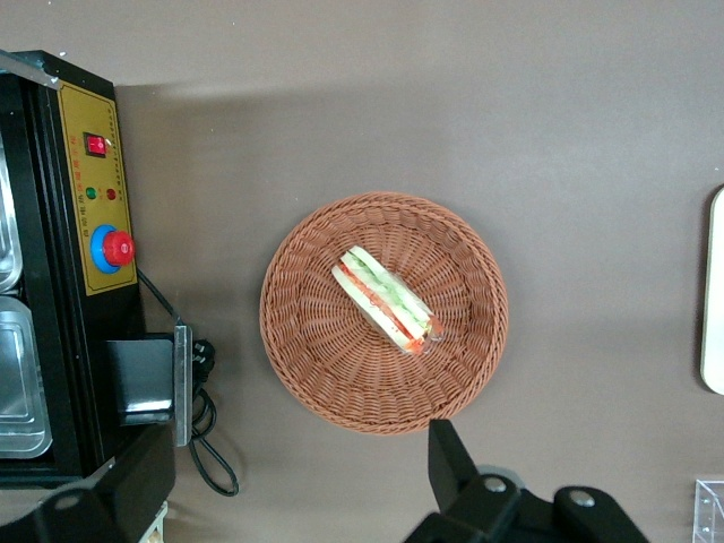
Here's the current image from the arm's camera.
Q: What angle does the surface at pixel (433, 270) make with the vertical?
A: 88 degrees.
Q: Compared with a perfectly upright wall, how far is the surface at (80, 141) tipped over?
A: 3 degrees.
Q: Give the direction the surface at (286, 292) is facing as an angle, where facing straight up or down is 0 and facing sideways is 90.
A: 59 degrees.
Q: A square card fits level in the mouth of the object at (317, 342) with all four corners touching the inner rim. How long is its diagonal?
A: 10.7 in.
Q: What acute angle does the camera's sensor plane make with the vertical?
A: 81 degrees.
